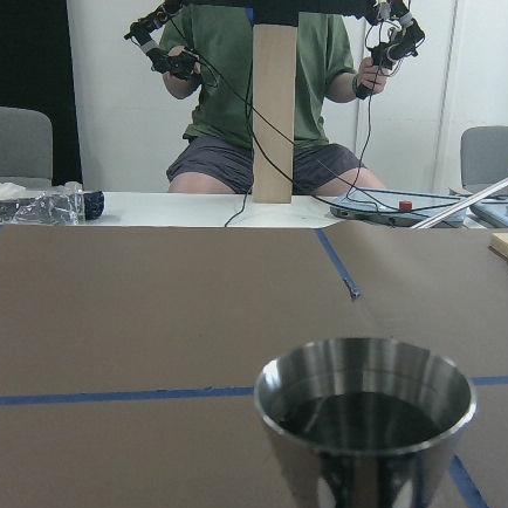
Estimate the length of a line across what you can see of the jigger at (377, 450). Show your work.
True size ≈ 4.8 cm
Endpoints: (273, 450), (453, 450)
Size in the image = 453 − 273 = 180 px
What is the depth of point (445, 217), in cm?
111.4
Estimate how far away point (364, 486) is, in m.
0.135
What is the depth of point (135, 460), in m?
0.292
